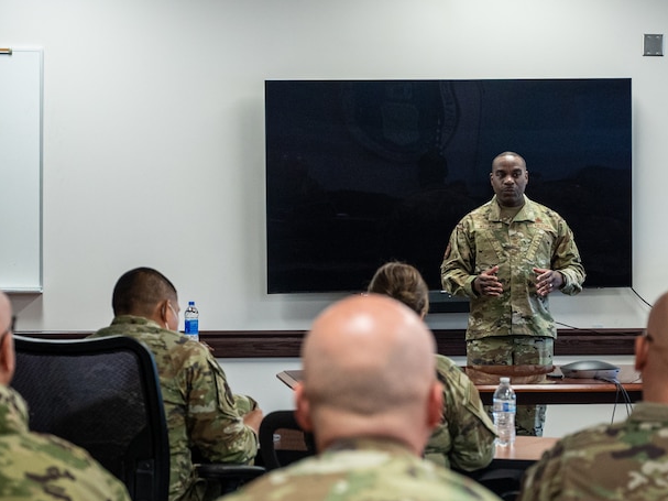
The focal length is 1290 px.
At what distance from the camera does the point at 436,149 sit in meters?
6.95

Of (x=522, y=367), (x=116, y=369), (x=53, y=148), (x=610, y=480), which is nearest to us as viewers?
(x=610, y=480)

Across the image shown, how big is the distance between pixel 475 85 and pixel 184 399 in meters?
3.71

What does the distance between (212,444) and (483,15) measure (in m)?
3.99

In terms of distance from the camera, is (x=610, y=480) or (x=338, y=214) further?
(x=338, y=214)

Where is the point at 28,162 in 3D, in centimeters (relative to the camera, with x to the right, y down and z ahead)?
(-158, -45, 672)

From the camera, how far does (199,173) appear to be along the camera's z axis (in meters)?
6.88

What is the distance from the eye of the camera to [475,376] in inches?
206

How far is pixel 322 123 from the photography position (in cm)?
688

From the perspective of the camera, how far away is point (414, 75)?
7.01m

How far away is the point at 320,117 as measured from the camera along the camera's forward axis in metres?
6.87

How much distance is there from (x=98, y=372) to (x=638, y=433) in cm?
156

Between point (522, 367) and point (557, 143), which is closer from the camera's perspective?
point (522, 367)

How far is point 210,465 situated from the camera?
12.3ft

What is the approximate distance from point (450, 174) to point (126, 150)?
5.69ft

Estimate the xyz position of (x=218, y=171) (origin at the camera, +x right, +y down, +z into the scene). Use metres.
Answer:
(-0.61, -0.42, 6.90)

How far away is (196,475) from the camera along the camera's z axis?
377cm

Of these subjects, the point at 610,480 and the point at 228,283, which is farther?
the point at 228,283

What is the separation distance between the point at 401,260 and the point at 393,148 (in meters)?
0.61

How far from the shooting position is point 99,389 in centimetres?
332

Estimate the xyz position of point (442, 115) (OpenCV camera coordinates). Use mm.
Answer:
(589, -731, 6947)

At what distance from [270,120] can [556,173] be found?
159 cm

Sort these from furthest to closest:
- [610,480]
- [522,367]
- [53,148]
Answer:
[53,148], [522,367], [610,480]
